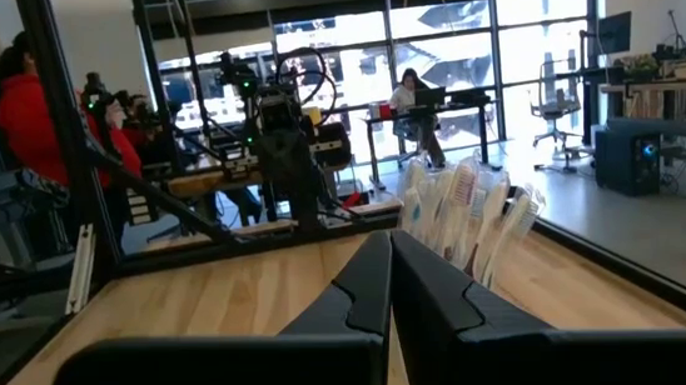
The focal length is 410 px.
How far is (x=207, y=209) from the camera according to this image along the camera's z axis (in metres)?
1.763

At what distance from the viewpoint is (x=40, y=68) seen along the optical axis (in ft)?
2.087

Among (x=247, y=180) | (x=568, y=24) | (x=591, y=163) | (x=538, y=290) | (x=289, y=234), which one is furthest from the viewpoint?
(x=568, y=24)

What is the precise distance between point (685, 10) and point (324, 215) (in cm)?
416.9

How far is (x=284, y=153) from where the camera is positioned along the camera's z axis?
568 mm

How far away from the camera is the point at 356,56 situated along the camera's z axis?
13.760 ft

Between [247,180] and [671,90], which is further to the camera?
[671,90]

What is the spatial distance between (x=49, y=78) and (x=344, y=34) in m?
3.795

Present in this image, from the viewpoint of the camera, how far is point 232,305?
0.569 metres

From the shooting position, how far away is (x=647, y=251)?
2.129m

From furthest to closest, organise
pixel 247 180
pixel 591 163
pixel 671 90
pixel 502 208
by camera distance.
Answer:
pixel 591 163, pixel 671 90, pixel 247 180, pixel 502 208

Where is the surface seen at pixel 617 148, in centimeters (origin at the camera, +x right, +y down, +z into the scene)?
(209.9, -33.8, 300.4)

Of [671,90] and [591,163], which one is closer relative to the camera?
[671,90]

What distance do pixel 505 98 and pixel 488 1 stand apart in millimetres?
1023

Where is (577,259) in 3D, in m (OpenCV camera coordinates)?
(0.318, 0.091, 0.539)

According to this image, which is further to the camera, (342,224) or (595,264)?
(342,224)

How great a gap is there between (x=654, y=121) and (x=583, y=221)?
101.8 cm

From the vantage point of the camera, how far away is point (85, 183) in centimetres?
68.3

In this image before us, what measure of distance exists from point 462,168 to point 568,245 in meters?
0.328

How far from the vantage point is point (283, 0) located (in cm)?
388.1

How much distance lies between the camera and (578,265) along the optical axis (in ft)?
1.706

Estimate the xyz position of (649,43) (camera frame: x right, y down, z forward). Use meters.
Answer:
(2.774, -1.353, 3.519)

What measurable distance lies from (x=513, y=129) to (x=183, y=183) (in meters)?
3.766
